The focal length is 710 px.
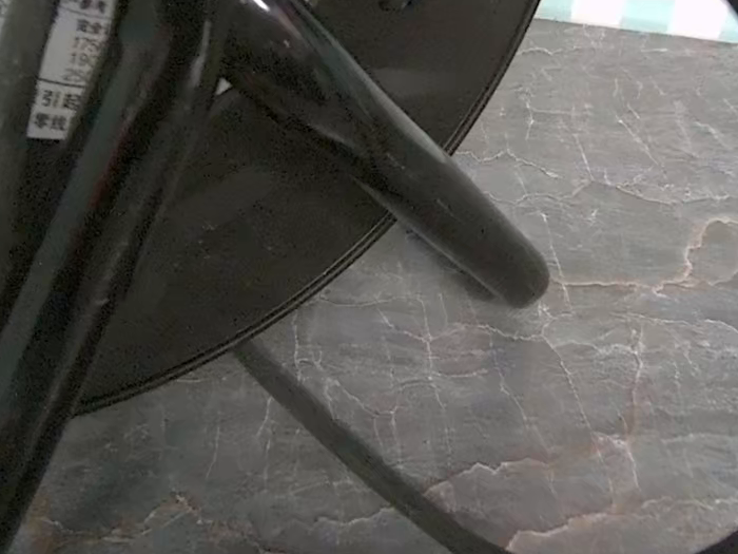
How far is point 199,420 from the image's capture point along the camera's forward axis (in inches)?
8.95

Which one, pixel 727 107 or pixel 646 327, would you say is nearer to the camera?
pixel 646 327

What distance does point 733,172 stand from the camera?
11.97 inches

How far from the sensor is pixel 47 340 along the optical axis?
4.46 inches

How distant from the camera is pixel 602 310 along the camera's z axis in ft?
0.837

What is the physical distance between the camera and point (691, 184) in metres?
0.299

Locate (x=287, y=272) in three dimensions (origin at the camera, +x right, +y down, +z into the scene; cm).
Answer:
(-2.1, -0.2, 19.3)

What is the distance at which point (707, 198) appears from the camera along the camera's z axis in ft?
0.963

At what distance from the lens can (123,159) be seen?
0.338 ft

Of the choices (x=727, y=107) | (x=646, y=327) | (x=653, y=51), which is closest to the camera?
(x=646, y=327)

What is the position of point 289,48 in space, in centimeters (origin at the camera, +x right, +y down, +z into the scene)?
(-1.3, -3.6, 11.6)

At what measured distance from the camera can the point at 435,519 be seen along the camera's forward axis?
206mm

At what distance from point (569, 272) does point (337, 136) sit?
16.2cm

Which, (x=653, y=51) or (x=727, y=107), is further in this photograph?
(x=653, y=51)

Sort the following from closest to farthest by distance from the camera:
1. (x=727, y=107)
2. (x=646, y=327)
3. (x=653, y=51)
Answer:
(x=646, y=327) < (x=727, y=107) < (x=653, y=51)

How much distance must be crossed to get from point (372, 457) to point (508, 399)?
0.048 m

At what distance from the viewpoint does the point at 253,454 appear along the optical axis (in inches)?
8.65

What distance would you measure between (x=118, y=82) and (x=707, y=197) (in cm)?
26.5

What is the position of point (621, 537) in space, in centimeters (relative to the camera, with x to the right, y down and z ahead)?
(7.2, 6.8, 20.3)

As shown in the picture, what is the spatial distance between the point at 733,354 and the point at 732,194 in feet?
0.273

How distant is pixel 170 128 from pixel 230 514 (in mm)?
135

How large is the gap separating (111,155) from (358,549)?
13.6cm
